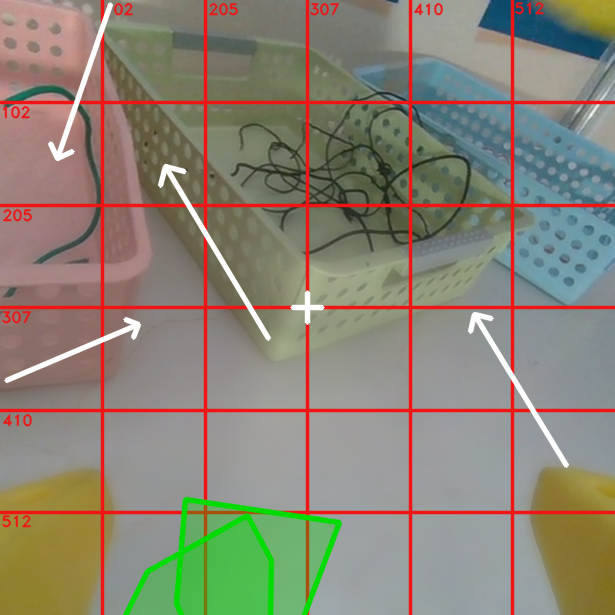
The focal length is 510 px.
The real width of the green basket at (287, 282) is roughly 0.302 m.
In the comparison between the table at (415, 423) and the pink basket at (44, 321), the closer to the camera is the pink basket.
